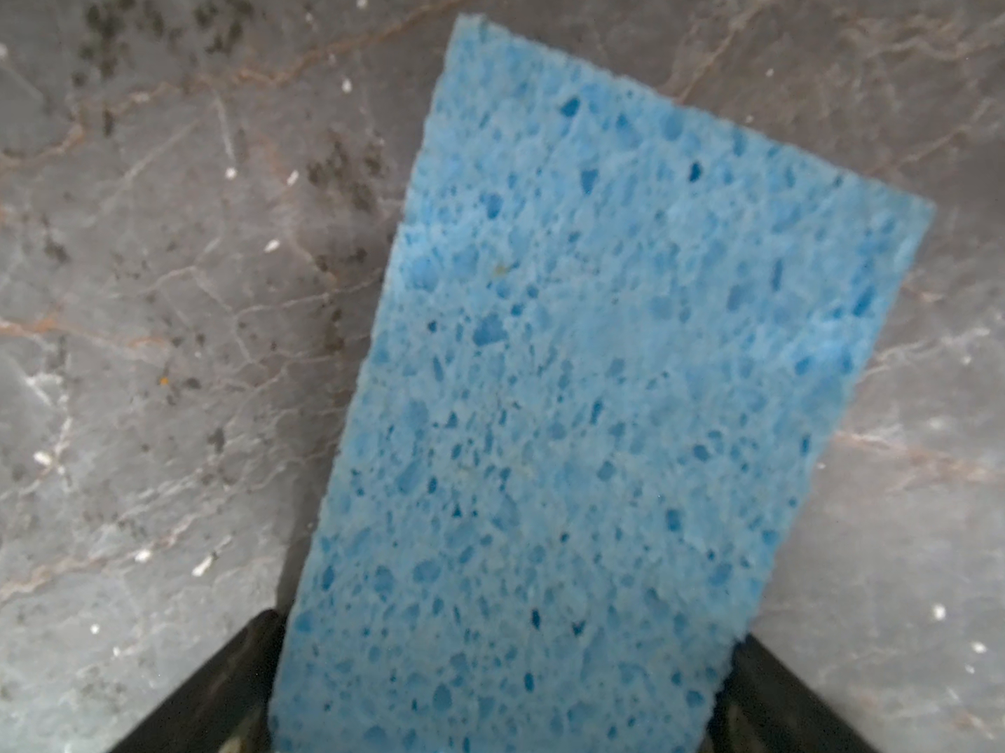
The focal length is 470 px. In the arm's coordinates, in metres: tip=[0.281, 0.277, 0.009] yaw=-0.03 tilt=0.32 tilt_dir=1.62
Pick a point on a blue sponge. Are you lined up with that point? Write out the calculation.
Blue sponge: pixel (454, 621)
Where the gripper would land: (491, 632)
Offset right in the image ≈ -0.006 m
Offset up in the image ≈ 0.012 m
Image right, in the arm's axes = (cos(yaw), sin(yaw)) = (cos(-0.03), sin(-0.03)) = (1.000, -0.030)
Image up, in the arm's axes = (-sin(yaw), cos(yaw)) = (0.030, 1.000)
Move = offset right × image right + offset up × image up = -0.006 × (1.000, -0.030) + 0.012 × (0.030, 1.000) = (-0.006, 0.012) m
Target = tip + move = (0.281, 0.277) + (-0.006, 0.012) = (0.275, 0.289) m
Distance to move = √((-0.006)² + 0.012²) = 0.013 m
Lined up (within 0.02 m)? 0.013 < 0.02, so yes
